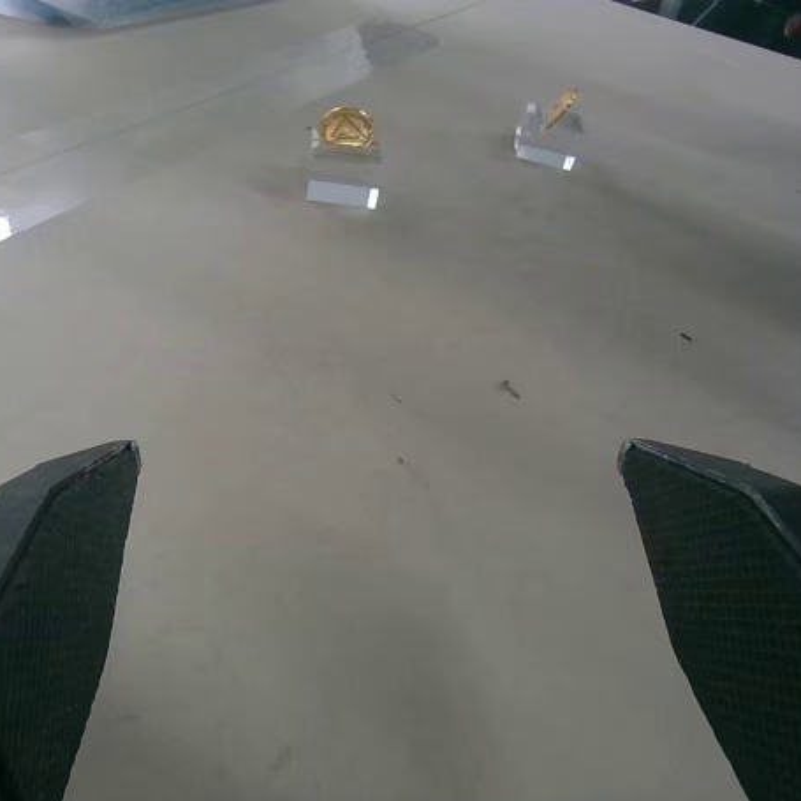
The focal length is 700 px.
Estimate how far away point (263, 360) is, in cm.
20.6
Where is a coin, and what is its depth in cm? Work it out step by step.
Location: (345, 127)
Endpoints: (321, 126), (374, 126)
Span in pixels = 374 − 321 = 53 px
Real span ≈ 2.2 cm
Depth = focal length × real span ÷ span in pixels = 700 × 2.2 ÷ 53 = 29.1 cm
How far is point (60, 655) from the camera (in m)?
0.07
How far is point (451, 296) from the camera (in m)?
0.25
